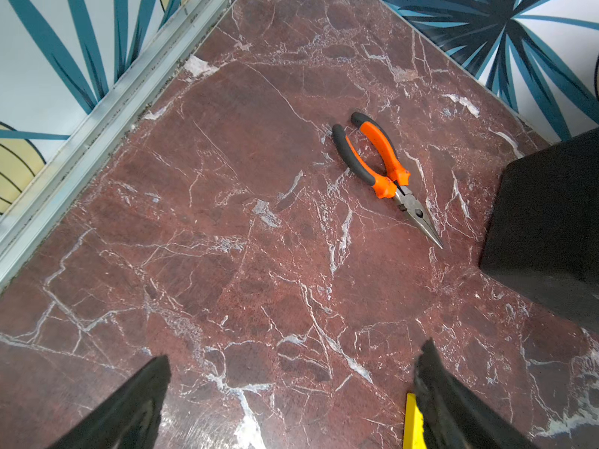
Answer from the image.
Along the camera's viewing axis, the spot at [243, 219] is 24 centimetres out.
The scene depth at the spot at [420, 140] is 30 centimetres.
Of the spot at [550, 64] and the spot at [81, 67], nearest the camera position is the spot at [81, 67].
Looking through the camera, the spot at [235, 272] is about 23 centimetres away.
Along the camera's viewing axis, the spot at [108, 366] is 20 centimetres out.
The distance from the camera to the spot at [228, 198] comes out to 24 centimetres.
